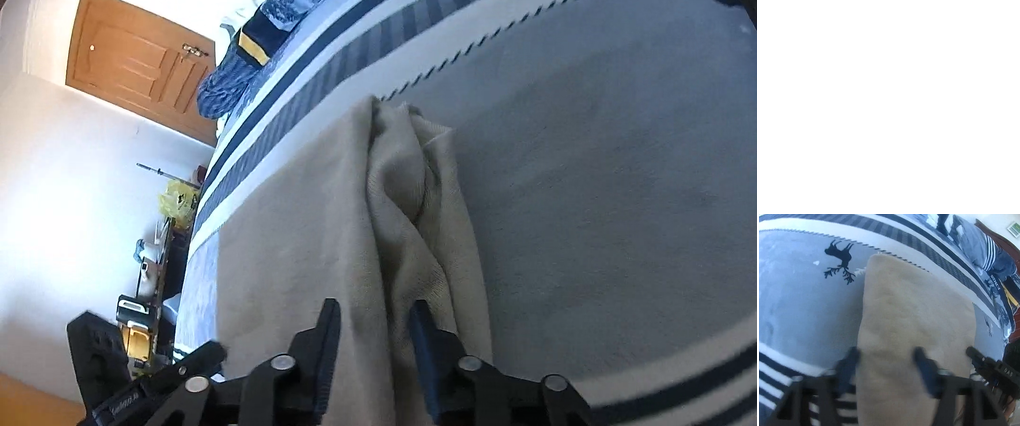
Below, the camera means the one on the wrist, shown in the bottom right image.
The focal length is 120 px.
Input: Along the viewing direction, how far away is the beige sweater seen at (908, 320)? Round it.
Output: About 13 cm.
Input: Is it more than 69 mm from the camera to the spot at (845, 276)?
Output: yes
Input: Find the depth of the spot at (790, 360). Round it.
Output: 10 cm.
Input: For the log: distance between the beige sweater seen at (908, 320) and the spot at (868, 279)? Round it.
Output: Roughly 6 cm.
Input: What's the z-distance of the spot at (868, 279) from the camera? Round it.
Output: 12 cm or so.
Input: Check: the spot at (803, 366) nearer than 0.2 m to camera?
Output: yes
